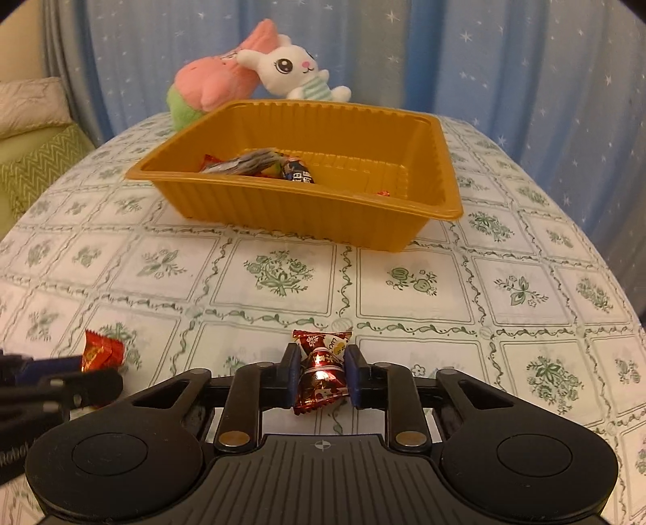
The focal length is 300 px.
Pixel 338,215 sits 20.9 cm from the camera.
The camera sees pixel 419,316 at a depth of 19.3 cm.
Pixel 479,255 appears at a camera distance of 23.9 cm.
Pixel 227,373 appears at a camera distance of 16.2 cm.
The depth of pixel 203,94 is 36.0 cm.
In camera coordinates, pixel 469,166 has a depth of 37.0 cm.
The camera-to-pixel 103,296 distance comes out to 19.7 cm.
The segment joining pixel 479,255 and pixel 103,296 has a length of 31.9 cm.
